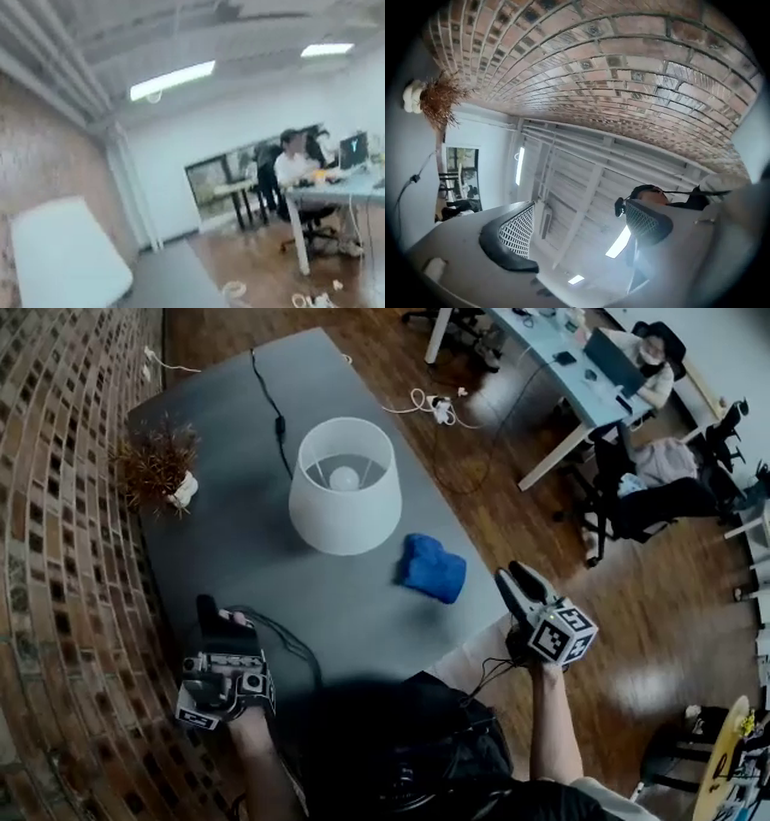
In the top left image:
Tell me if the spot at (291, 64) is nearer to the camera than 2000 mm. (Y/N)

N.

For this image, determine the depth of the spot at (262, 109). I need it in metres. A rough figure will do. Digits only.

4.55

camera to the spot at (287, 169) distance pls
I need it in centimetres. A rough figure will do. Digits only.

202

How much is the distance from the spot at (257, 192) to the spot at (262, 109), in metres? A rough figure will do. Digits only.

1.95

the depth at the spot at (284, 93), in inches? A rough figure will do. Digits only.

184

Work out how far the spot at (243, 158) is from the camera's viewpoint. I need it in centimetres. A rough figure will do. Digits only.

446

